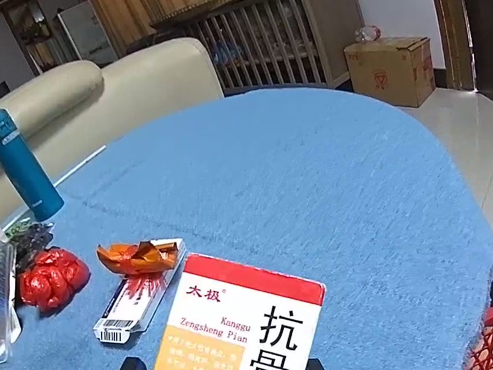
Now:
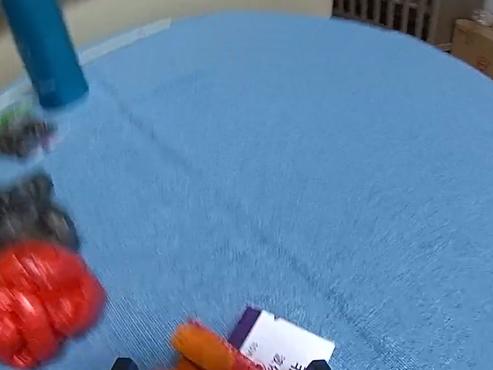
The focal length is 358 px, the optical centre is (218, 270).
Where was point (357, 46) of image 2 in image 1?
[221, 115]
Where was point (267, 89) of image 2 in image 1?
[163, 164]
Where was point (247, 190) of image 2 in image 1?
[152, 213]
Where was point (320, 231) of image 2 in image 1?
[185, 213]
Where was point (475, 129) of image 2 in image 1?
[289, 128]
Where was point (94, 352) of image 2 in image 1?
[88, 295]
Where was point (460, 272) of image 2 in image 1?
[260, 198]
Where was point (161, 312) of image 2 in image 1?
hidden
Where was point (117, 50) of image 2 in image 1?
[74, 174]
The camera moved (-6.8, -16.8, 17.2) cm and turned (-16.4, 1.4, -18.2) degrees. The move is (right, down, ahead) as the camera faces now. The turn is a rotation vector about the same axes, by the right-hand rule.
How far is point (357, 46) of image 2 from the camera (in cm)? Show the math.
Same point in image 1: (221, 115)
Lens distortion: too large to triangulate
Depth ≈ 38.2 cm
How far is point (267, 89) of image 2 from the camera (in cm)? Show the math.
Same point in image 1: (163, 164)
Lens distortion: too large to triangulate
Depth ≈ 32.0 cm
